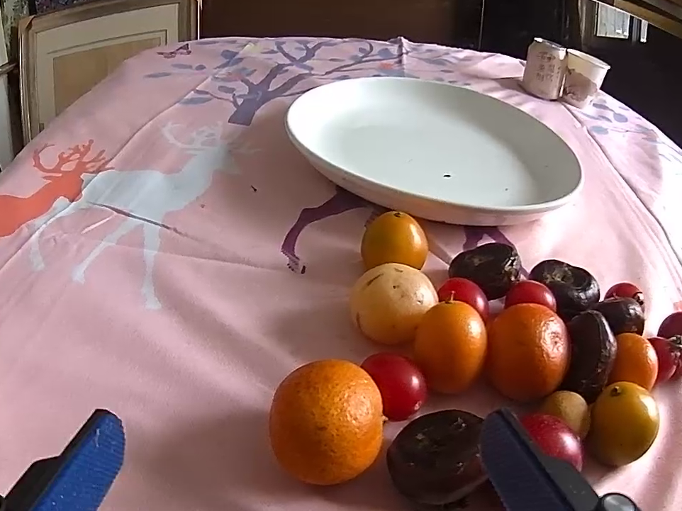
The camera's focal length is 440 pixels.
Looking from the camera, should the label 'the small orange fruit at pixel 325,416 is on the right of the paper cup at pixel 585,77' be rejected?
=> yes
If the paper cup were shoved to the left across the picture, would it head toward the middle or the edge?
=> the middle
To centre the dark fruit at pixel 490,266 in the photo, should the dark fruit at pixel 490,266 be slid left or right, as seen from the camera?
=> left
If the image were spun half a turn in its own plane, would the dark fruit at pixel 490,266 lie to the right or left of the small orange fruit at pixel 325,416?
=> left
